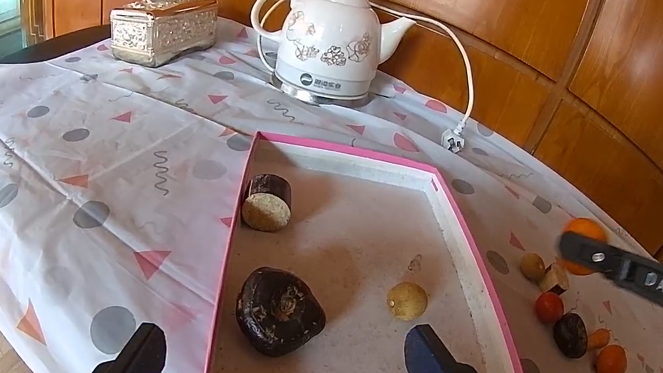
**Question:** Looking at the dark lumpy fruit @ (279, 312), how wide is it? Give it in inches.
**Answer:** 1.7 in

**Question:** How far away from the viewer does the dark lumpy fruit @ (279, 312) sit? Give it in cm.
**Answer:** 17.8 cm

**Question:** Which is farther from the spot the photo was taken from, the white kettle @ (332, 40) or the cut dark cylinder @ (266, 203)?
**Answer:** The white kettle

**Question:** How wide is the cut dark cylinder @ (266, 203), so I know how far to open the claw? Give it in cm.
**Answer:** 3.2 cm

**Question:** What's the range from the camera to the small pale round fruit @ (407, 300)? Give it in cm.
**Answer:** 20.3 cm

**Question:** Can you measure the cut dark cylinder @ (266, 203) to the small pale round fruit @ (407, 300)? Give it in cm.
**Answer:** 11.3 cm

